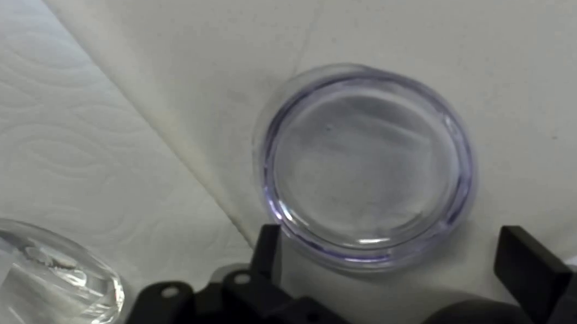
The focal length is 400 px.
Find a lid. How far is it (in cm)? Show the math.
Pixel: (367, 165)
Opposite edges: (265, 136), (469, 208)
Apparent size = √((469 − 265)² + (208 − 136)²) = 216 px
Physical size ≈ 8.7 cm
Distance = focal length × physical size / apparent size = 400 × 8.7 / 216 = 16.1 cm
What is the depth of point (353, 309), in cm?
18.5
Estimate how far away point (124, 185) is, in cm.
16.0
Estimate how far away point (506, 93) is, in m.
0.147
